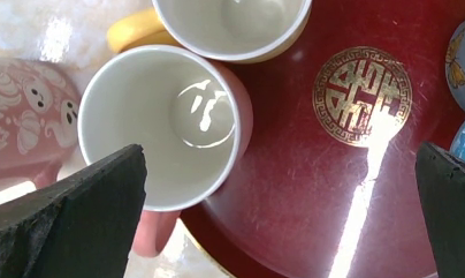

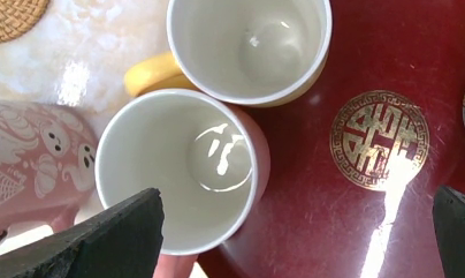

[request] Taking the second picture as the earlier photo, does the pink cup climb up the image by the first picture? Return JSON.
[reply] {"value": "yes"}
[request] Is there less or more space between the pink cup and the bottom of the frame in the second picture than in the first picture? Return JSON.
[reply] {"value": "less"}
